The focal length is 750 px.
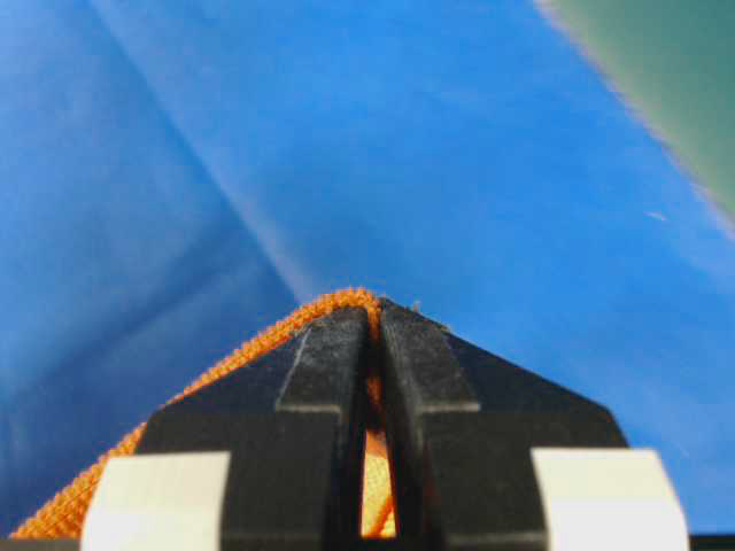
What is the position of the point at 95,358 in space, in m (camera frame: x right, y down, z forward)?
(-0.099, 0.027, 0.276)

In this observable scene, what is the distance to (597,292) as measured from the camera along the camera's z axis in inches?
11.68

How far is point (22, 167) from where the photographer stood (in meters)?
0.292

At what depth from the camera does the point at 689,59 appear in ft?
1.085

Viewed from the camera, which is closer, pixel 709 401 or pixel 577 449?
pixel 577 449

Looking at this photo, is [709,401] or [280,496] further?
[709,401]

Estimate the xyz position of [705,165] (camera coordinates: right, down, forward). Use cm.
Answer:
(14.6, -5.1, 31.7)

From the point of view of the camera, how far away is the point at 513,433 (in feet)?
0.293

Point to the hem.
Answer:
(231,357)

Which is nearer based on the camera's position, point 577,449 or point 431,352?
point 577,449

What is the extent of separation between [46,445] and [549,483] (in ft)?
0.762

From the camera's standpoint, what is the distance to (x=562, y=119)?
31.6 centimetres

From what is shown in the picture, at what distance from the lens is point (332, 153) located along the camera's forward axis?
302 millimetres

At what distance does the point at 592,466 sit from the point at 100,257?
0.242m

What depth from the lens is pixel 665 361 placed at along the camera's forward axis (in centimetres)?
29.2

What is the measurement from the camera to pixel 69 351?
0.904ft

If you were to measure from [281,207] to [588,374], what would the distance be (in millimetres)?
136

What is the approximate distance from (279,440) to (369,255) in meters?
0.207
